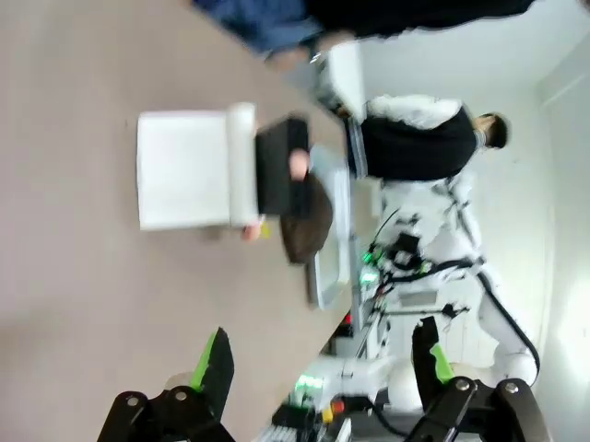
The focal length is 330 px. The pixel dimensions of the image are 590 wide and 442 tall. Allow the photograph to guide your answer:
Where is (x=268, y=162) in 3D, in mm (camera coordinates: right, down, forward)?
(-23, -57, 297)

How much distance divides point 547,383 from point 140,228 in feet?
13.851

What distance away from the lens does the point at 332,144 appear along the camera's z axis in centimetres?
93.0

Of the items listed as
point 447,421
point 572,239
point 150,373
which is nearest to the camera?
point 447,421

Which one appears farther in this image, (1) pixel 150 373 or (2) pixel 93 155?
(1) pixel 150 373

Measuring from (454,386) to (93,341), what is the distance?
0.255 m

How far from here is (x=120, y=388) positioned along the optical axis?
24.1cm

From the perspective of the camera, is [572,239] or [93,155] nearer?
[93,155]

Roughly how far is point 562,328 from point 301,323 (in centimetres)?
339.3

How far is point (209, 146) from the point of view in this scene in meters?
0.303

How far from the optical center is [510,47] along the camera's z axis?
84.78 inches

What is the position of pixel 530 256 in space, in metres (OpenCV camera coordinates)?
(2.571, 0.333, 3.019)

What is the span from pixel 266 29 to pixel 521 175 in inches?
134.58

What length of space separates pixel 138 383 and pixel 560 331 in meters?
3.812

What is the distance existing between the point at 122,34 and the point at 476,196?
12.039 feet

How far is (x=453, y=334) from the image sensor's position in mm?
3360

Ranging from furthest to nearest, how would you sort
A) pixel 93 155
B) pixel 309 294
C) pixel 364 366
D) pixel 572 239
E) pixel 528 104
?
pixel 528 104 → pixel 572 239 → pixel 364 366 → pixel 309 294 → pixel 93 155

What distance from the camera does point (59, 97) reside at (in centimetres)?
19.9

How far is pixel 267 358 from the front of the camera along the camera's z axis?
507 millimetres

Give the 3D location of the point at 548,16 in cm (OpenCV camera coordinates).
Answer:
(183.0, -151.9, 155.2)

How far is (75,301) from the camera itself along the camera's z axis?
214 mm

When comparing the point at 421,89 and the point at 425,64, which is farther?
the point at 421,89

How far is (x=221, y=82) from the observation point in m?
0.415
